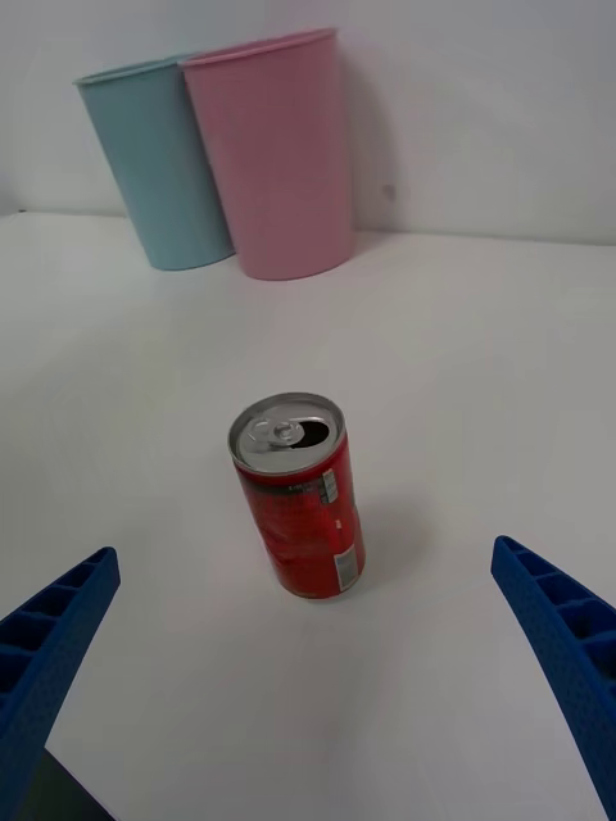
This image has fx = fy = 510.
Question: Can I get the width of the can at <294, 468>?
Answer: 1.9 inches

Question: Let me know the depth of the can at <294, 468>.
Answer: 8.1 inches

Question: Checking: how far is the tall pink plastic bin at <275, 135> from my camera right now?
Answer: 19.1 inches

